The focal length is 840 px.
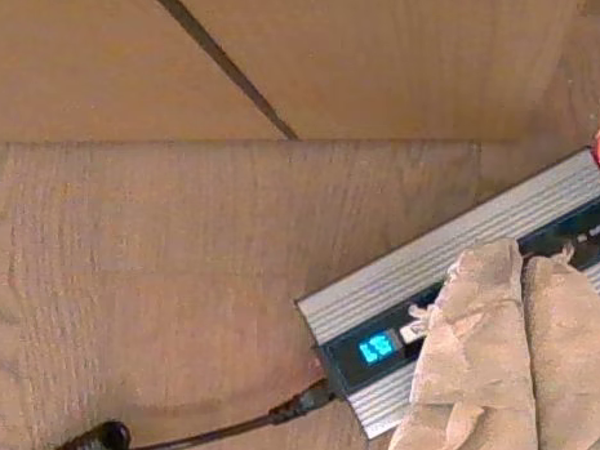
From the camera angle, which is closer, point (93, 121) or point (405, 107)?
point (405, 107)

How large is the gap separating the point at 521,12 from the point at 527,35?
2.9cm

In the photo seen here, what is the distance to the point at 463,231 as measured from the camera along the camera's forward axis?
21.14 inches

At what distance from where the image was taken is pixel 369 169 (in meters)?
0.601

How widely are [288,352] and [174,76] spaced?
0.231 meters

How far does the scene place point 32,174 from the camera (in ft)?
2.100

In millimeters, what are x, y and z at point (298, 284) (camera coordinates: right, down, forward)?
(1, 42, 601)

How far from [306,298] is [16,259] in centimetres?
22.4

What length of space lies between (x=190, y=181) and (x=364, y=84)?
0.707 feet

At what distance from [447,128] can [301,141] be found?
0.119 metres

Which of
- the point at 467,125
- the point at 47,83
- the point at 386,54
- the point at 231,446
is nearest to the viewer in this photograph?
the point at 386,54

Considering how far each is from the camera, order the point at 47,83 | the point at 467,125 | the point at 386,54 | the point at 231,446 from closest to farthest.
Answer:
the point at 386,54 → the point at 47,83 → the point at 467,125 → the point at 231,446

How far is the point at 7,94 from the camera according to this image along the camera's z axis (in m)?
0.492

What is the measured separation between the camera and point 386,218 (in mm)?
596

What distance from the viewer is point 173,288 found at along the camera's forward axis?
2.019 feet

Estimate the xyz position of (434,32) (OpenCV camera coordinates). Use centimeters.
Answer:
(5.7, -8.1, 35.7)

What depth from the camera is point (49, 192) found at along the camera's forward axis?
25.07 inches

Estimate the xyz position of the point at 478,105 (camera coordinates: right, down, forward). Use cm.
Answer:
(10.1, -6.8, 47.2)

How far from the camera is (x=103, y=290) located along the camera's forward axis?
2.046 feet

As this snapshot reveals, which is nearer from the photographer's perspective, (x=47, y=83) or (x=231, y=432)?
(x=47, y=83)

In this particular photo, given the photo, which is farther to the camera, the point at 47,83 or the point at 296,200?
the point at 296,200

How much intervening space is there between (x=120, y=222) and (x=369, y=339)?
20.6cm

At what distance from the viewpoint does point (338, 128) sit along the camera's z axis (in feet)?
1.802
